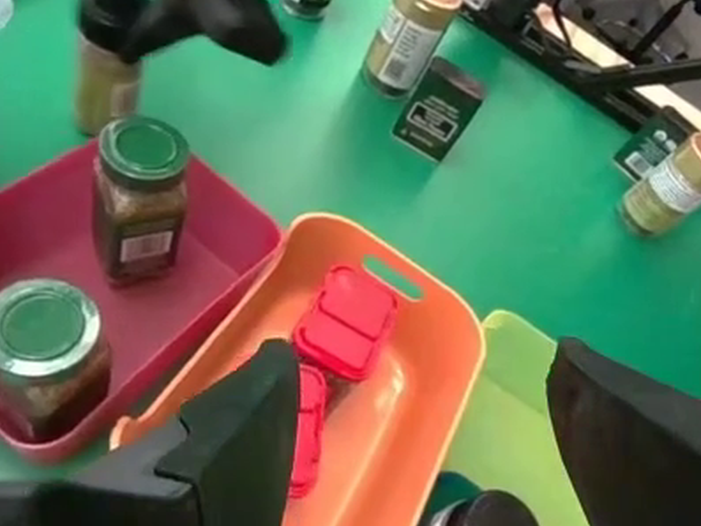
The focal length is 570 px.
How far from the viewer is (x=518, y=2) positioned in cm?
71.1

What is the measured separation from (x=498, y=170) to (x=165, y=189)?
1.266ft

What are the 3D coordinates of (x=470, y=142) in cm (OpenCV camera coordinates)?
(12.7, -12.8, 60.2)

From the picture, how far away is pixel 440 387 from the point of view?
1.196 ft

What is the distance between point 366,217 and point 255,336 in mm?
159

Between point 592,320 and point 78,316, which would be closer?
point 78,316

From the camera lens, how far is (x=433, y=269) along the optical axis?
485 millimetres

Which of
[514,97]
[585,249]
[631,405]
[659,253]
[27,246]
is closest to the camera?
[631,405]

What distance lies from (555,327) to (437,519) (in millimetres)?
273

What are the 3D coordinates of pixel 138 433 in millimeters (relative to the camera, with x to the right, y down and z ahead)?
(-98, 79, 268)

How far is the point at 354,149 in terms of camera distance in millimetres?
529

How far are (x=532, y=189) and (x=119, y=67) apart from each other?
0.409 meters

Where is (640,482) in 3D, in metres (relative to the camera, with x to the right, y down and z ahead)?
(0.038, 0.029, 0.073)

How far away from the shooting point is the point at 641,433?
7.2 centimetres

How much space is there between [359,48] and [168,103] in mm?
236

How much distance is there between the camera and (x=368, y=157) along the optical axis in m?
0.530

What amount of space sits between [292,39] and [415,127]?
0.162 metres

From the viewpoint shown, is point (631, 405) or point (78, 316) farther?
point (78, 316)

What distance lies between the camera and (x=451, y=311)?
370 millimetres

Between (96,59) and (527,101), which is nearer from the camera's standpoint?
(96,59)

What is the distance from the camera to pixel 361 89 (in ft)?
1.911

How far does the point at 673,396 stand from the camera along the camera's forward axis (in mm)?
77

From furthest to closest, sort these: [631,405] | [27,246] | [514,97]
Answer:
[514,97] > [27,246] > [631,405]
